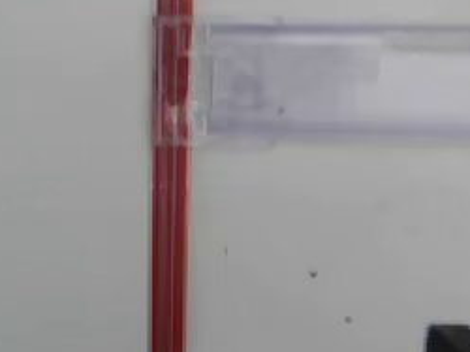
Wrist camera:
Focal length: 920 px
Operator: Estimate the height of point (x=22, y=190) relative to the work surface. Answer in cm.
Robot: 0.0 cm.
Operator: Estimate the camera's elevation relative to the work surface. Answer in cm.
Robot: 27.2 cm.
